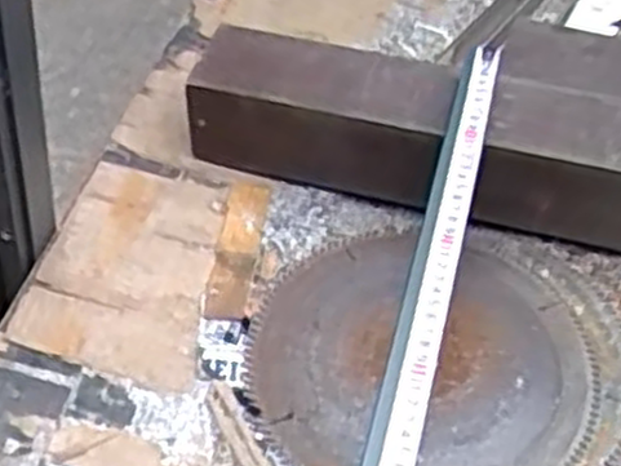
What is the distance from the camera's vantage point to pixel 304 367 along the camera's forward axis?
67.1cm

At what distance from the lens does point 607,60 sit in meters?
0.80

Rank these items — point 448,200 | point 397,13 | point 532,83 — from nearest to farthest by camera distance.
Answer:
point 448,200, point 532,83, point 397,13

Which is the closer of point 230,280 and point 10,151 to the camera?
point 10,151

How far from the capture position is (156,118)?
2.680 feet

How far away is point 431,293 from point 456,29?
0.44 metres

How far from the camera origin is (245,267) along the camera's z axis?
2.384 feet

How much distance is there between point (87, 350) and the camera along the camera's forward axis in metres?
0.67

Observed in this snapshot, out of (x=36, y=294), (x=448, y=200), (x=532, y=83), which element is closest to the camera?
(x=448, y=200)

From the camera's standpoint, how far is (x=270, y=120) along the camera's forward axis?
74.4 centimetres

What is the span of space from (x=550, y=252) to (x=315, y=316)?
0.662 ft

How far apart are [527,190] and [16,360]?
1.272 feet

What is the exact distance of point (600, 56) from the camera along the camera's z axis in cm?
80.3

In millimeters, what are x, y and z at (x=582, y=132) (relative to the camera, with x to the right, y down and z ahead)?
(201, -74, 713)

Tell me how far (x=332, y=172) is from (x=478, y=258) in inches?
5.26

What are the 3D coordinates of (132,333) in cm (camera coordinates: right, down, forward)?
(-12.6, 7.1, 68.2)

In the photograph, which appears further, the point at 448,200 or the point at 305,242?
the point at 305,242

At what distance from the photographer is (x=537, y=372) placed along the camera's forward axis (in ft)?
2.22

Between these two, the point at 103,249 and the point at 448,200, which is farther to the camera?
the point at 103,249

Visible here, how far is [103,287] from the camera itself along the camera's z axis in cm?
70.3

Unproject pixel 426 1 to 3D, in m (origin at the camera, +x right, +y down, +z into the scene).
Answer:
(0.115, -0.229, 0.961)

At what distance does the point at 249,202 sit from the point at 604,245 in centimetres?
28.0

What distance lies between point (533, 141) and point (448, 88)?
0.07 m
